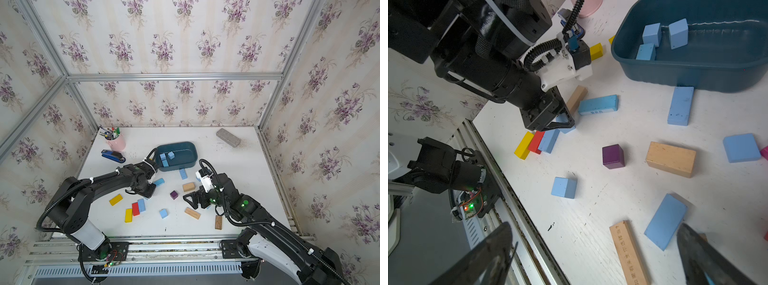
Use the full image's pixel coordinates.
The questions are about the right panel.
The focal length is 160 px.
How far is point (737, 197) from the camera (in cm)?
19.9
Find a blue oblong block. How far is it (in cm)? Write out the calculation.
Location: (666, 220)
Opposite edges: (653, 242), (678, 200)
Apparent size = √((678 - 653)² + (242 - 200)²) = 49 px
Real size ≈ 6.1 cm
Depth = focal length · real size / apparent size = 160 · 6.1 / 49 = 19.9 cm
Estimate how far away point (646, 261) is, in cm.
21.4
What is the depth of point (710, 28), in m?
0.30
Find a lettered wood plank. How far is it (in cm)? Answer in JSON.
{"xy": [629, 254], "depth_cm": 21.3}
